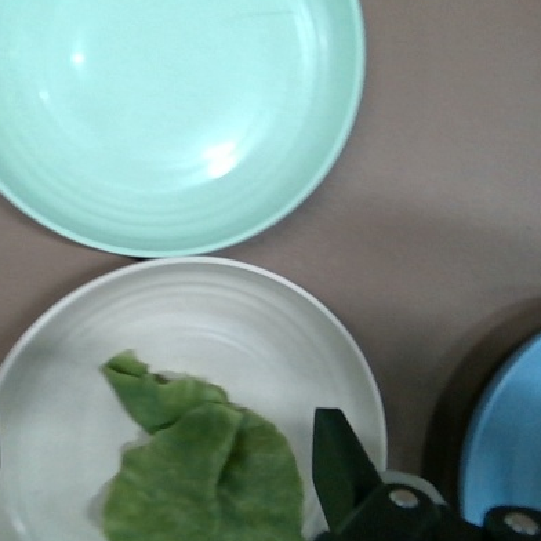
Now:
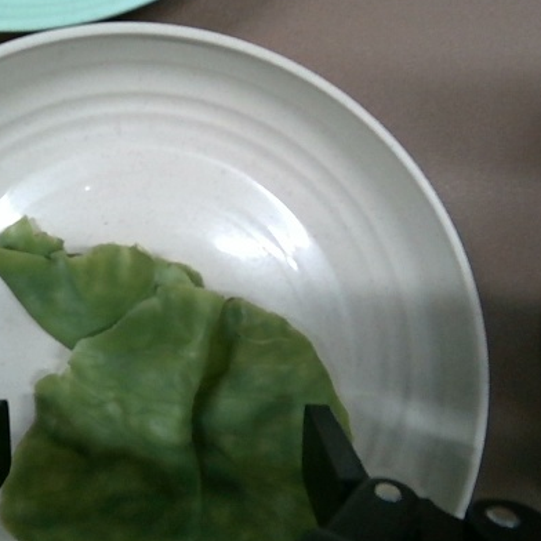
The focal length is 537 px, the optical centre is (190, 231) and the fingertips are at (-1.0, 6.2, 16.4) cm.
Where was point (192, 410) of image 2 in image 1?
[218, 478]
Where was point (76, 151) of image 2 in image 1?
[164, 313]
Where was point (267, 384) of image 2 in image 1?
[260, 464]
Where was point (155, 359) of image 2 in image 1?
[201, 448]
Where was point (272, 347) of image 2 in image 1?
[265, 441]
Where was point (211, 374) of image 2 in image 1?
[230, 456]
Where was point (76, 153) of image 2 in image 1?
[164, 315]
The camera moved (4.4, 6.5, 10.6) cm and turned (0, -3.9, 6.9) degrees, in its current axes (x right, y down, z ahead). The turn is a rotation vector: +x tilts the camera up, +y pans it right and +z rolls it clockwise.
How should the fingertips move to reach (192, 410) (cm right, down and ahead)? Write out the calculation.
Match in image 1: (218, 478)
Lens distortion: small
With the camera's turn undone = (218, 478) rotated by (0, 3.9, -6.9) degrees = (285, 473)
Disparity in x = 285 - 192 = 93 px
Pixels from centre = 285 - 190 = 95 px
Depth = (focal length × move right - pixels from centre × move ahead) / disparity = (537 × 4.4 - 95 × 10.6) / 93 = (2362.8 - 1007) / 93 = 1355.8 / 93 = 14.6 cm
Right of the camera = (x - centre x) × depth / focal length = (192 - 190) × 14.6 / 537 = 0.1 cm
Down from the camera = (y - centre y) × depth / focal length = (410 - 231) × 14.6 / 537 = 4.9 cm
Offset = (right, down, depth) - fingertips = (0.1, 4.9, 14.6) - (-1.0, 6.2, 16.4) = (1.1, -1.3, -1.8) cm
Is that point where the fingertips would close? maybe
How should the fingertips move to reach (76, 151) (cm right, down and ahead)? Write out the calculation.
Match in image 1: (164, 313)
Lens distortion: small
With the camera's turn undone = (164, 313) rotated by (0, 3.9, -6.9) degrees = (211, 313)
Disparity in y = 313 - 151 = 162 px
Pixels from centre = 313 - 231 = 82 px
Depth = (focal length × move down - pixels from centre × move ahead) / disparity = (537 × 6.5 - 82 × 10.6) / 162 = (3490.5 - 869.2) / 162 = 2621.3 / 162 = 16.2 cm
Right of the camera = (x - centre x) × depth / focal length = (76 - 190) × 16.2 / 537 = -3.4 cm
Down from the camera = (y - centre y) × depth / focal length = (151 - 231) × 16.2 / 537 = -2.4 cm
Offset = (right, down, depth) - fingertips = (-3.4, -2.4, 16.2) - (-1.0, 6.2, 16.4) = (-2.4, -8.6, -0.2) cm
Is that point where the fingertips would close? no
